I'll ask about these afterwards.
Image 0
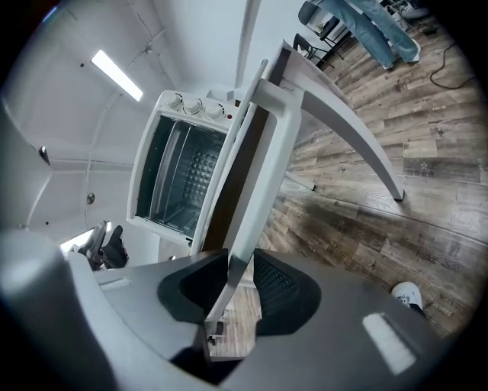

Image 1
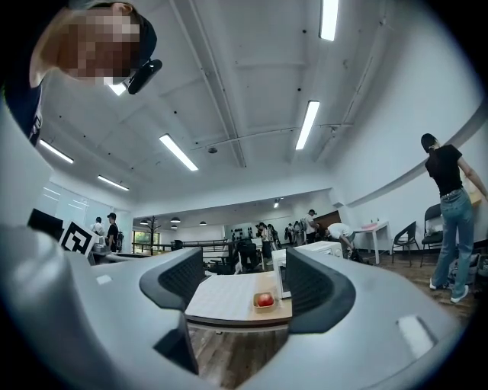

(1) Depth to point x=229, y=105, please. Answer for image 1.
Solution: I'd say 193.0cm.
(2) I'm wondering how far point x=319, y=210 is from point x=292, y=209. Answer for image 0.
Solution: Around 35.9cm.
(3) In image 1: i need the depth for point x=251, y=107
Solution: Its depth is about 209.8cm.
